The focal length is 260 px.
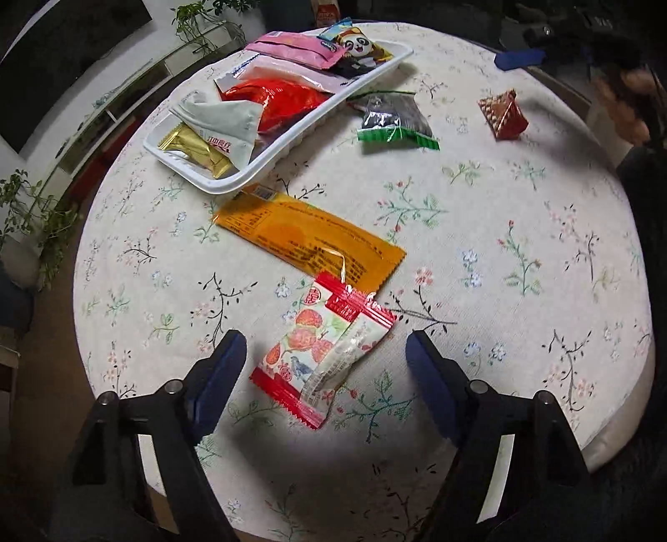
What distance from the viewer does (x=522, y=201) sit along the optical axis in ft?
0.43

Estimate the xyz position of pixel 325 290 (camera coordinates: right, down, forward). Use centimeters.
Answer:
(0.1, 1.2, 13.3)

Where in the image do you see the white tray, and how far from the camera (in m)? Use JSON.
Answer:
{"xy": [267, 154], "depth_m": 0.143}

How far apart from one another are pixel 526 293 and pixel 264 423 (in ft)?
0.52

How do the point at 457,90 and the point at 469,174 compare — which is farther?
the point at 457,90

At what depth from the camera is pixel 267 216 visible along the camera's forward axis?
15.7cm

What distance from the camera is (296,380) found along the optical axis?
120mm

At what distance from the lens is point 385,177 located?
15.8 centimetres

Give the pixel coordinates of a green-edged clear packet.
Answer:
(392, 121)

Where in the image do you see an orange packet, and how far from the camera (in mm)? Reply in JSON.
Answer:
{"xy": [309, 238], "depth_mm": 144}

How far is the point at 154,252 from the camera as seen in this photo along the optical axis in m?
0.17

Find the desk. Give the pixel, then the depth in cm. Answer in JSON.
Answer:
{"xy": [521, 234], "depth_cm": 12.4}

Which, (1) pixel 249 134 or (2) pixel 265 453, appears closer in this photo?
(2) pixel 265 453

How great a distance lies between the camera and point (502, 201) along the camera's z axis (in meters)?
0.14

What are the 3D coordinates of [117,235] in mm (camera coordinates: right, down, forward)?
(-204, -32, 192)

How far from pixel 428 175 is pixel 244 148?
0.13 meters

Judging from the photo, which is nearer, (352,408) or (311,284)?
(352,408)

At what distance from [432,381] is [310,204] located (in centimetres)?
12.1

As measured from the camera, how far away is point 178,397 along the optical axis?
0.06m

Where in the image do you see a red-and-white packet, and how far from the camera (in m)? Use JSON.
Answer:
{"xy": [329, 355], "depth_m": 0.121}

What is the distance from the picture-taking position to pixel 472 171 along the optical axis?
149 millimetres

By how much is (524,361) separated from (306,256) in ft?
0.44

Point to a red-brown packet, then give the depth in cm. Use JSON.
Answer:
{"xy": [505, 115], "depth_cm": 14.1}
